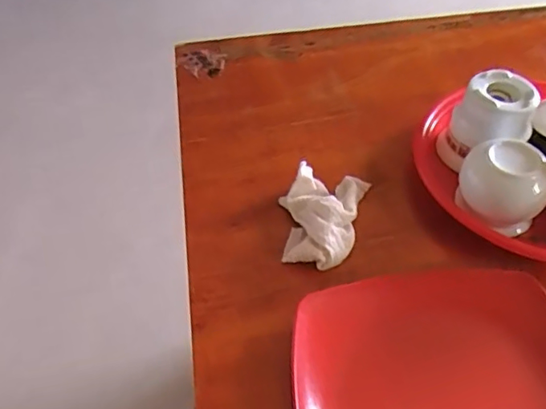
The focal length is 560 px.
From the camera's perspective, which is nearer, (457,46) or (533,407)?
(533,407)

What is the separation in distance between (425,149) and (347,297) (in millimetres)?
207

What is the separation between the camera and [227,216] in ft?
1.693

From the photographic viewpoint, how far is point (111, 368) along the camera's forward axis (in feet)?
3.172

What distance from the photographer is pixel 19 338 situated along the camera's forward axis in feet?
3.404

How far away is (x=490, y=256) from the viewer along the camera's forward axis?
47.2cm

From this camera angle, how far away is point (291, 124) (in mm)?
598

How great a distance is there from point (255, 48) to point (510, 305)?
44.4 centimetres

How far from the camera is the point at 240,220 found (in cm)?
51.4

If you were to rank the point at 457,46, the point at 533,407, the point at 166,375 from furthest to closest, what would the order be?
1. the point at 166,375
2. the point at 457,46
3. the point at 533,407

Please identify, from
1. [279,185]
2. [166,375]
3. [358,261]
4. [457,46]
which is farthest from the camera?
[166,375]

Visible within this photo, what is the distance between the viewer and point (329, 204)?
1.550 feet

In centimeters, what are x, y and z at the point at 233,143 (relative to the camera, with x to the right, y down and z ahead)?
(-4.1, -6.4, 58.0)

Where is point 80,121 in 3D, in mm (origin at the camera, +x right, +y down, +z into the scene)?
(-590, -256, 1707)

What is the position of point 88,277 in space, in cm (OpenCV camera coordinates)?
(-35.5, 14.1, 108.2)

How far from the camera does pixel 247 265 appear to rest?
0.476 m

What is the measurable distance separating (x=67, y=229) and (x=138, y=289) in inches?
8.13

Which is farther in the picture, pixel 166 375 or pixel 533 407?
pixel 166 375

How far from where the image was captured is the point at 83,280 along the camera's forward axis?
3.552ft

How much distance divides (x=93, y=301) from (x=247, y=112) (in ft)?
2.014

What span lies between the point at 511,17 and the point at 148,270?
2.468 feet

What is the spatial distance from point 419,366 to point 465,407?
1.52 inches

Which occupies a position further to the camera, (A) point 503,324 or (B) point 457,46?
(B) point 457,46
